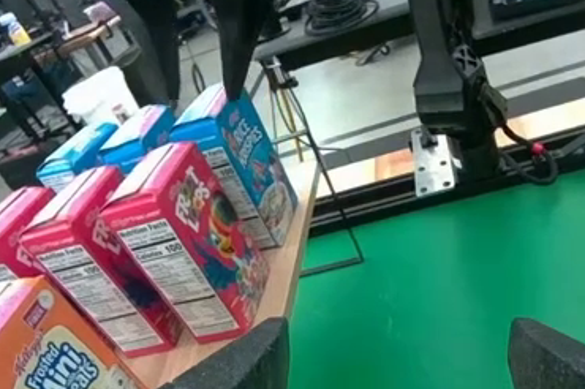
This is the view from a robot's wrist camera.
[INFO] fingertip-to-blue cereal box at (217,124) displacement: left: 4.3 inches, up: 0.6 inches, forward: 11.1 inches
[INFO] hand-cam up/down offset from the gripper axis to the orange box at (18,378): down: 3.2 inches
[INFO] forward distance from fingertips along the approach axis to the orange box at (18,378): 4.1 inches
